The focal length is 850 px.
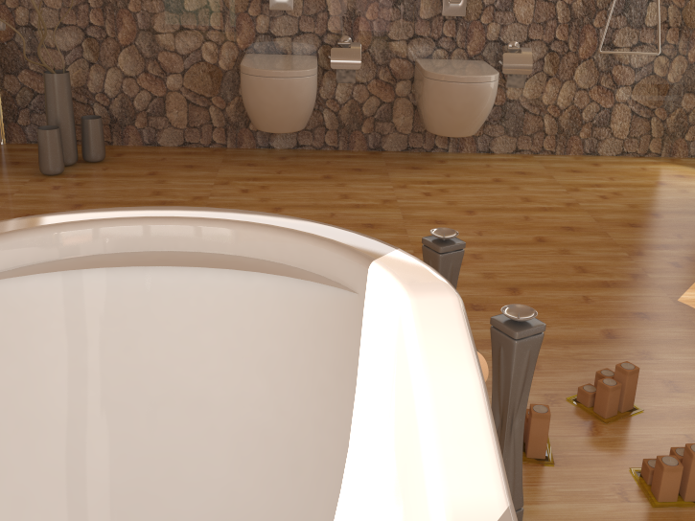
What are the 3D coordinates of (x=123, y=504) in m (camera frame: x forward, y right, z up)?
(1.46, -0.38, -0.41)

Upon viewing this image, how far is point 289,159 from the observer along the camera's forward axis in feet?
14.4

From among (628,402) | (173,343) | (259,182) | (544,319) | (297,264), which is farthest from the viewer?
(259,182)

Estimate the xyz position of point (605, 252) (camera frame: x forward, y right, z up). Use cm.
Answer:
(327, 100, 3)

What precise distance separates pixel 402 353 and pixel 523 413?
66 centimetres

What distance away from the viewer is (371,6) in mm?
4286

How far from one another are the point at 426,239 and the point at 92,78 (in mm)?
2920

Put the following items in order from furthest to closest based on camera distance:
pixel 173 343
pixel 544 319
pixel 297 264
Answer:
pixel 544 319, pixel 173 343, pixel 297 264

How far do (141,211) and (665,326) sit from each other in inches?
73.2

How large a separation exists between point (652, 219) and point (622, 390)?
5.54ft

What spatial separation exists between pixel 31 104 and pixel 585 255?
2.91 meters

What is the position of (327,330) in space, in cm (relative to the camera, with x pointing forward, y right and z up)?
(135, -3, -11)

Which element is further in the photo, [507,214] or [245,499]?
[507,214]

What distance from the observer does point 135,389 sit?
1457 millimetres

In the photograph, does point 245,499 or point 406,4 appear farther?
point 406,4

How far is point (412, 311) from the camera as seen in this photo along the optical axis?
112 centimetres

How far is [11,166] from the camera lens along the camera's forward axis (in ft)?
13.5

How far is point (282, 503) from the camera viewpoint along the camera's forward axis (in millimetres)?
1430

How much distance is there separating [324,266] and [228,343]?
9.3 inches

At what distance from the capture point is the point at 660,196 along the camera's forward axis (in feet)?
13.1

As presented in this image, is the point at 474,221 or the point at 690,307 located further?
the point at 474,221

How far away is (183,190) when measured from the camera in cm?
384

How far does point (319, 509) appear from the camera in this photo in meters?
1.38
